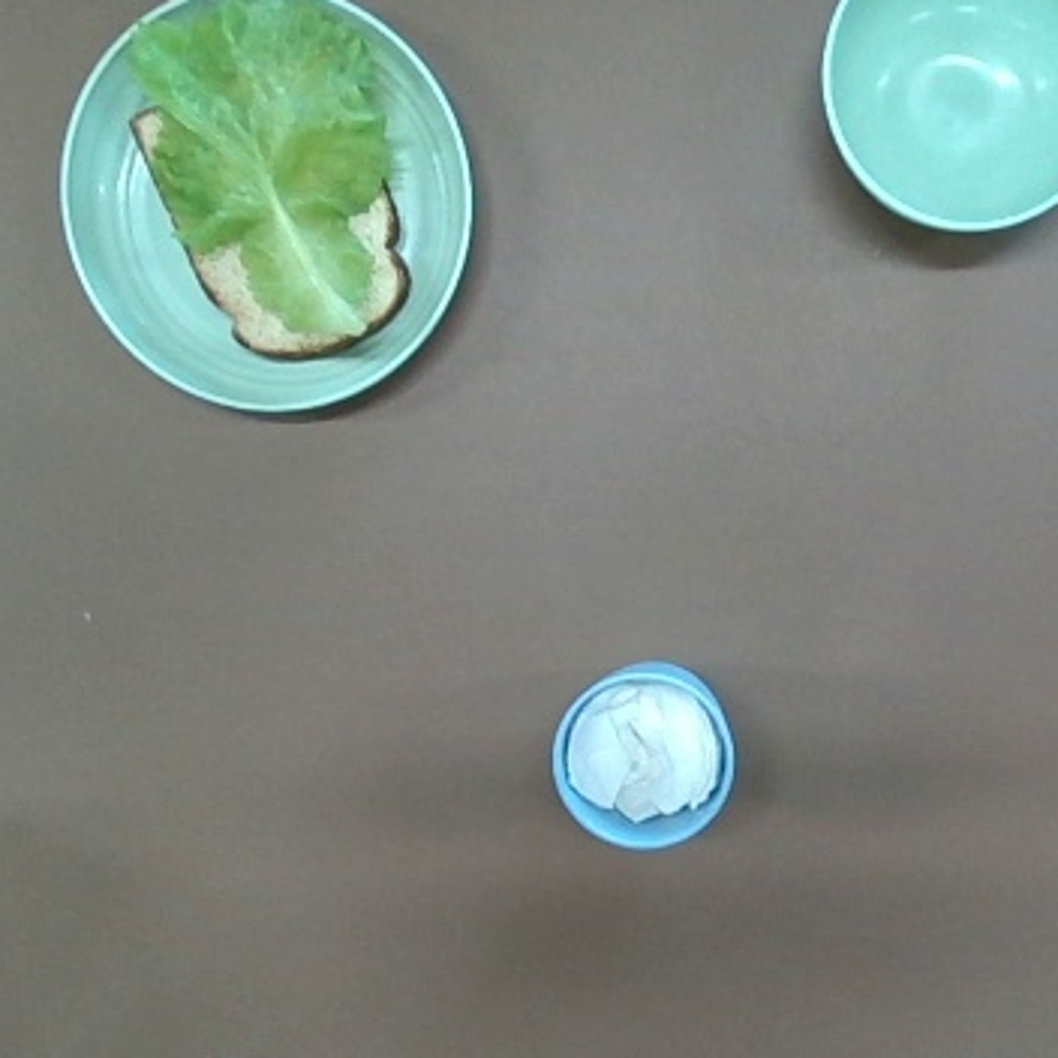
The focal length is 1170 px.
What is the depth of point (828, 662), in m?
0.604
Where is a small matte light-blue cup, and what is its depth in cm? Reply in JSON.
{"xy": [608, 825], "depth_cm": 52.9}
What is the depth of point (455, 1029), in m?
0.637
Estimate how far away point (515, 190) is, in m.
0.575
